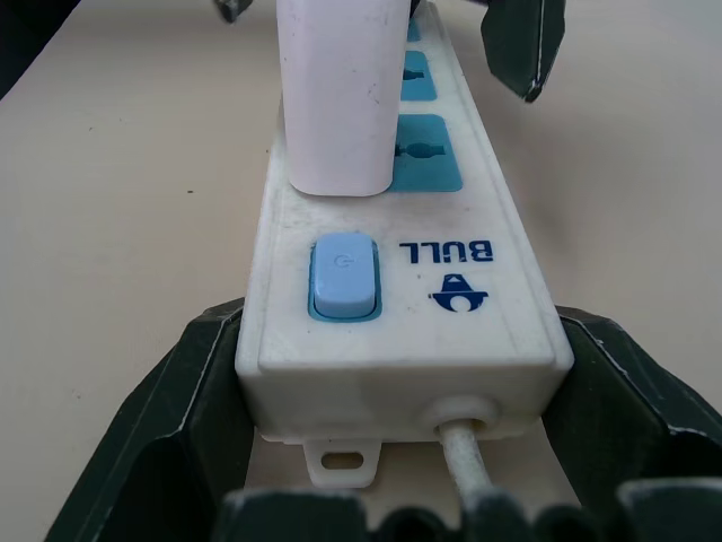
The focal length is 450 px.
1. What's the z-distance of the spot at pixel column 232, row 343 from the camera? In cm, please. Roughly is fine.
~8 cm
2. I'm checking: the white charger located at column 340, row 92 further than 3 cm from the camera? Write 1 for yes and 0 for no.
1
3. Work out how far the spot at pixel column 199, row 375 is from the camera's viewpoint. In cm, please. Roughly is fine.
~6 cm
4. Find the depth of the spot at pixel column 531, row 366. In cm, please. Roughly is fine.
~7 cm
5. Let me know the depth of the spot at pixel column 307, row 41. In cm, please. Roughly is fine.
~8 cm
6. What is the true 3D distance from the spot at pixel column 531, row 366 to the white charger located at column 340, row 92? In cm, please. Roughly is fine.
~6 cm
